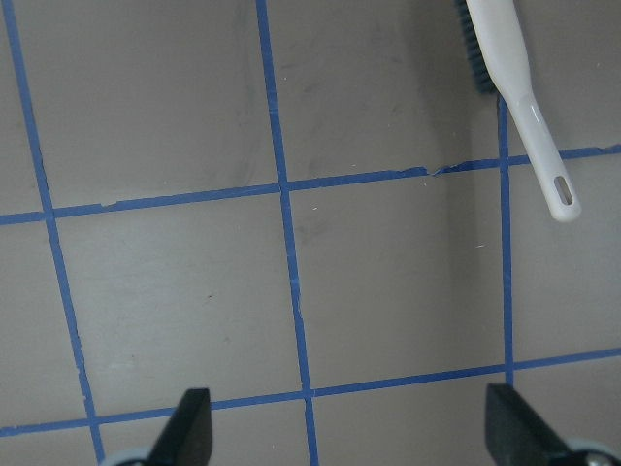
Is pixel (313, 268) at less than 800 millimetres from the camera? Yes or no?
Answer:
Yes.
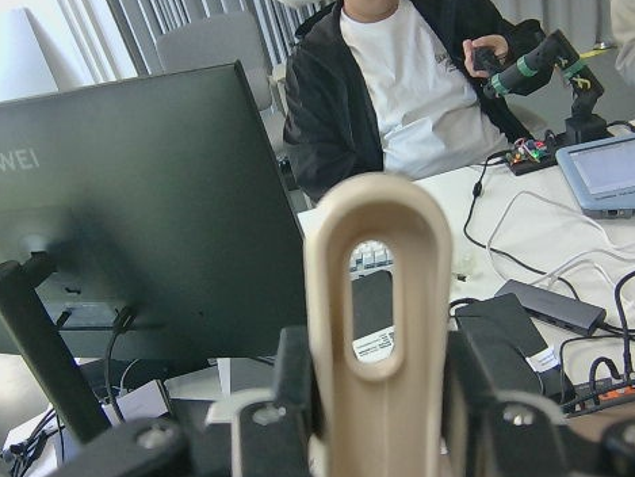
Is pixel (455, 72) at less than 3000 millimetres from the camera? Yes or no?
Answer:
Yes.
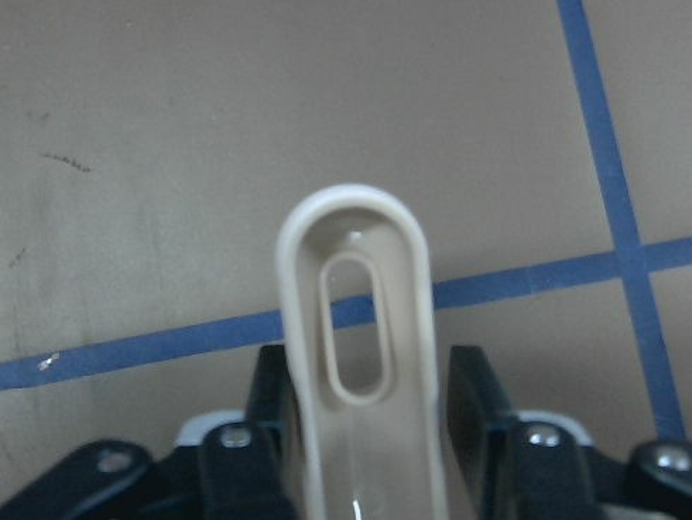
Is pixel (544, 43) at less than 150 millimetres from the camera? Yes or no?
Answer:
No.
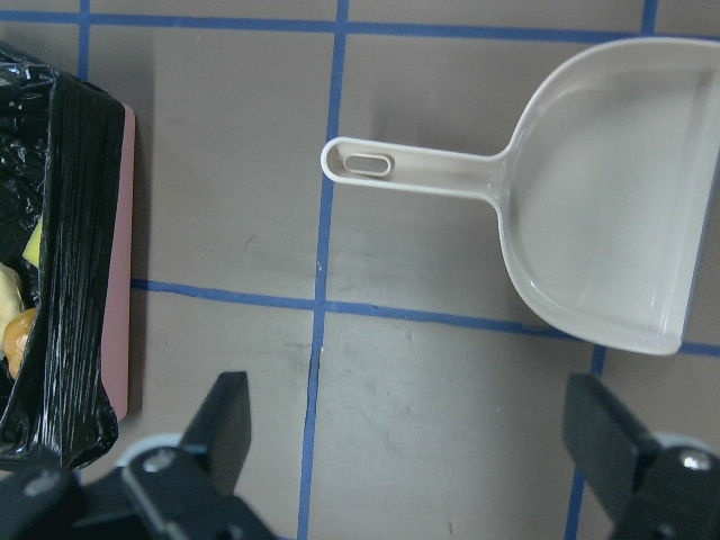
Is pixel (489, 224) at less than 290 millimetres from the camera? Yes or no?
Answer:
No.
